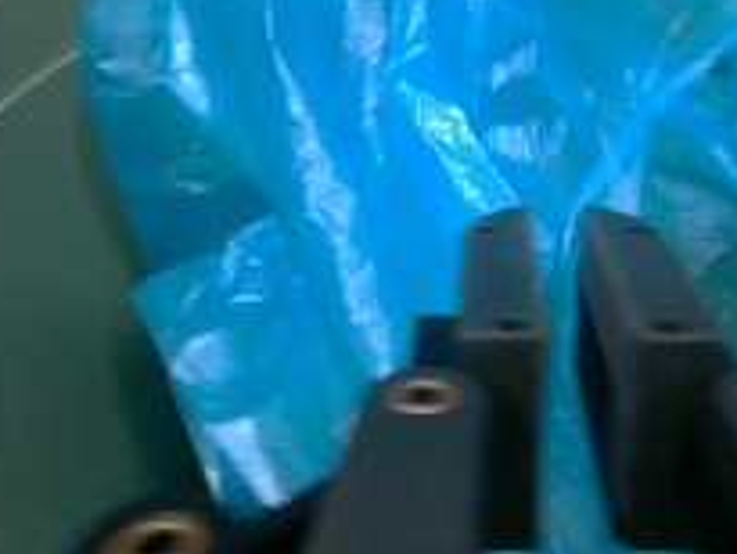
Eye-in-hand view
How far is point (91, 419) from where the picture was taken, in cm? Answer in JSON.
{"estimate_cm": 24.3}

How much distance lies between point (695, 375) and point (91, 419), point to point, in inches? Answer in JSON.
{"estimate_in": 8.1}

